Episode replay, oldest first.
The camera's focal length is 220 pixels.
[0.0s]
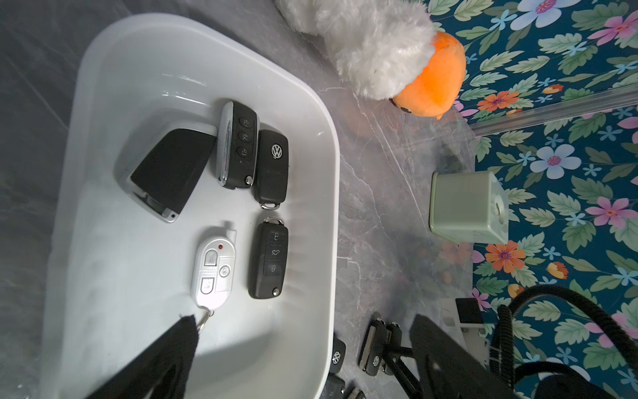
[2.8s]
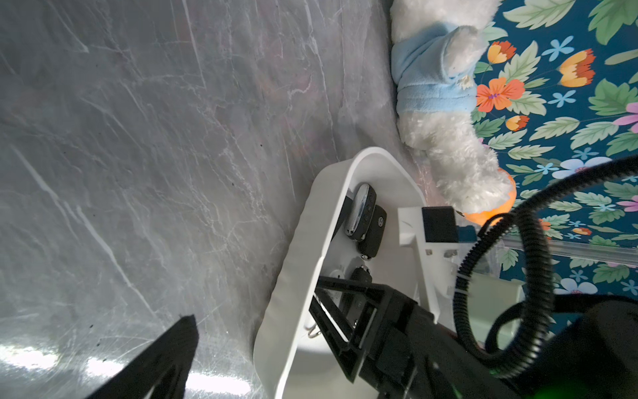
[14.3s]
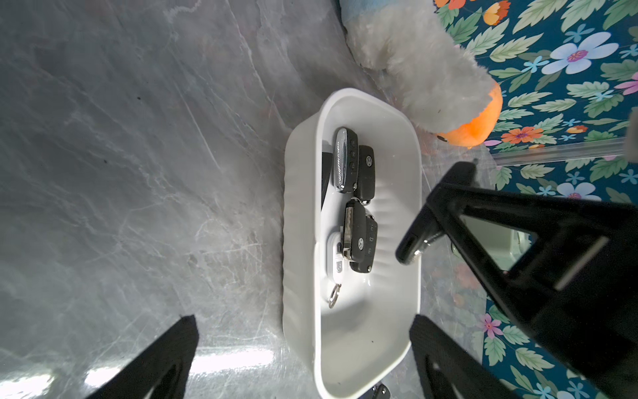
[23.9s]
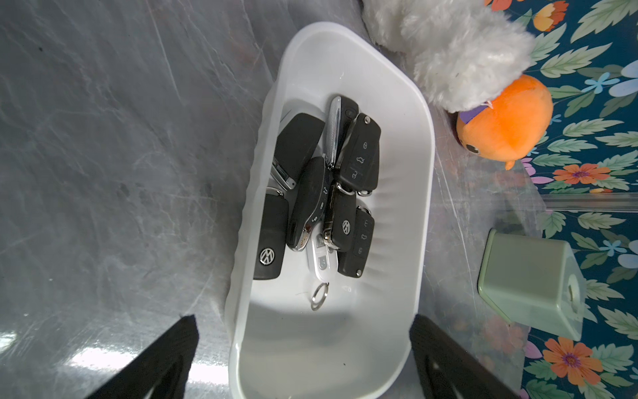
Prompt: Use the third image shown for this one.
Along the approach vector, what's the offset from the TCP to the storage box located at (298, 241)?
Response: 3 inches

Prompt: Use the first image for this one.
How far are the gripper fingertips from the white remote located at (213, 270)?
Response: 4 inches

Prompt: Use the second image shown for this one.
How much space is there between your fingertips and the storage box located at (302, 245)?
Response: 4 inches

